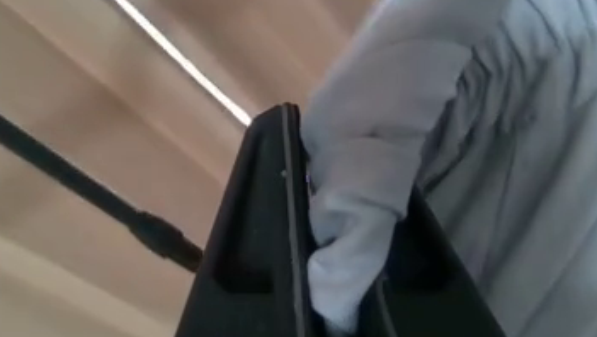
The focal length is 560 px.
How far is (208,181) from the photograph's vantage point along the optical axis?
35.08 inches

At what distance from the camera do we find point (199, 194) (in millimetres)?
891

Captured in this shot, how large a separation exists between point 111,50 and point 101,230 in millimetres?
313

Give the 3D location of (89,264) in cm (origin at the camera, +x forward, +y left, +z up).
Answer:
(87.4, 33.7, -15.3)

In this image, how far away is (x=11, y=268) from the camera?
82.9cm

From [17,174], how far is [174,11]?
12.75 inches

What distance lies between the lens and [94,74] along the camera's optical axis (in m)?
0.710

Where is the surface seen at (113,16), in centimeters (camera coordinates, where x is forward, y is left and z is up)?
(64.6, 22.4, 18.4)

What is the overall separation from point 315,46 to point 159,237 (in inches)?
15.67

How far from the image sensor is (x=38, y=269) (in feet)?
2.772

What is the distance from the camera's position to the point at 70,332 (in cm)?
96.3

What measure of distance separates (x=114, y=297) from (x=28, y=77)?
0.421m

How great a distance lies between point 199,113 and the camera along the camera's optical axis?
775 mm

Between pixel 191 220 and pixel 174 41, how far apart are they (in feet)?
1.060

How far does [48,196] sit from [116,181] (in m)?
0.103

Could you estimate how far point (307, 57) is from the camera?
797 mm

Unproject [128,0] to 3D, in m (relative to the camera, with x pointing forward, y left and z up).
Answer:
(0.636, 0.203, 0.199)

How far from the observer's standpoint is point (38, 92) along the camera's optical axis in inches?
27.00
